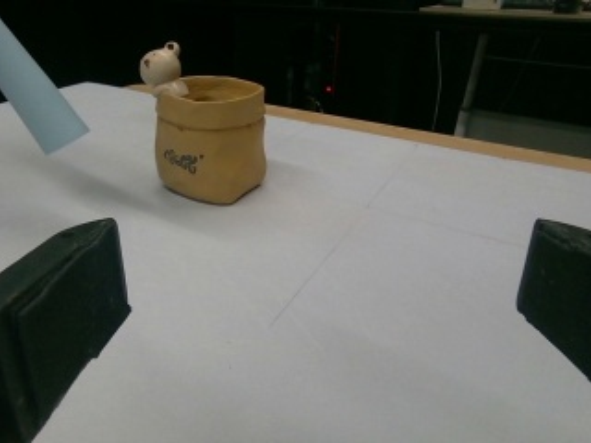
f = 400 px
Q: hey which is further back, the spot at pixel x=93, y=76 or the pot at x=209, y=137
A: the spot at pixel x=93, y=76
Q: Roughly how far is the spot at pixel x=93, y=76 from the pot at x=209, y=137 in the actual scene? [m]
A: 1.041 m
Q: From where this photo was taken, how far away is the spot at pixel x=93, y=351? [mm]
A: 75 mm
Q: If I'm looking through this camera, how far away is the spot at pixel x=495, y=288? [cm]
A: 21.8 cm
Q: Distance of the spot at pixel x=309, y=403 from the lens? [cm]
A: 15.9 cm
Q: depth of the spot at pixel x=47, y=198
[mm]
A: 300 mm
